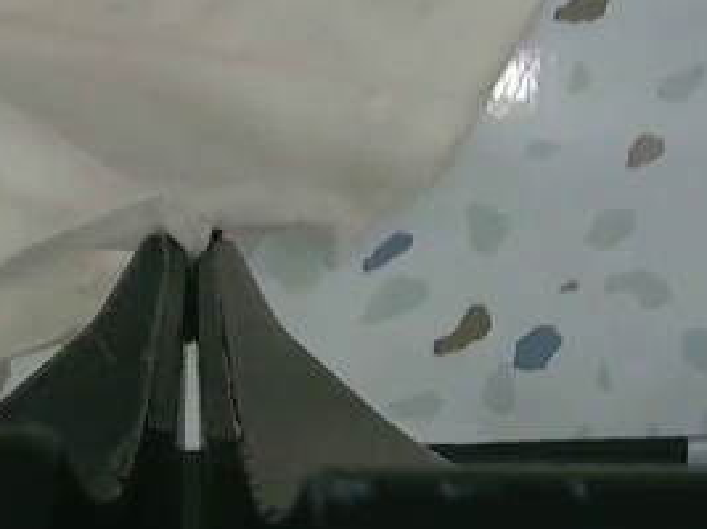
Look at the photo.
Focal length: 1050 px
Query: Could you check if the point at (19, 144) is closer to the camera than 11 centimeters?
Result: No.
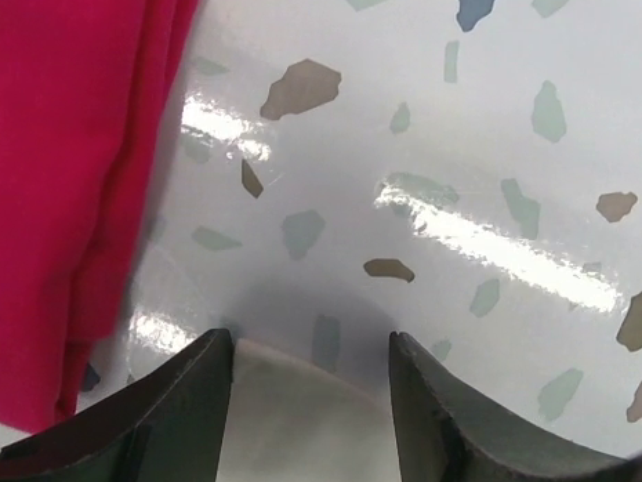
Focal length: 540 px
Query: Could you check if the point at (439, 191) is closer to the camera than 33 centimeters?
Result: Yes.
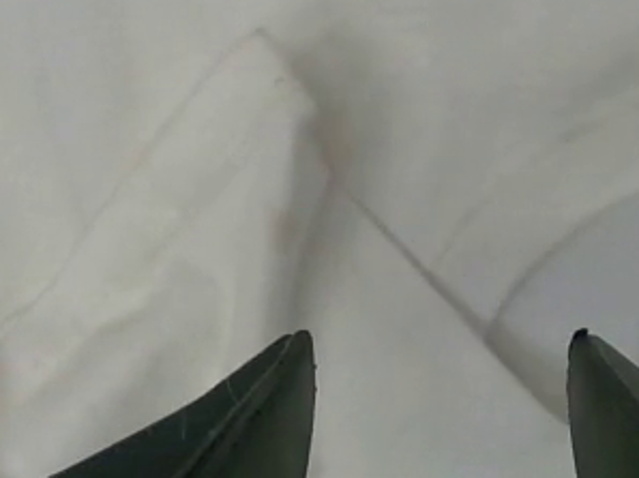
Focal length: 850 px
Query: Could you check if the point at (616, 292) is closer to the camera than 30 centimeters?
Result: Yes.
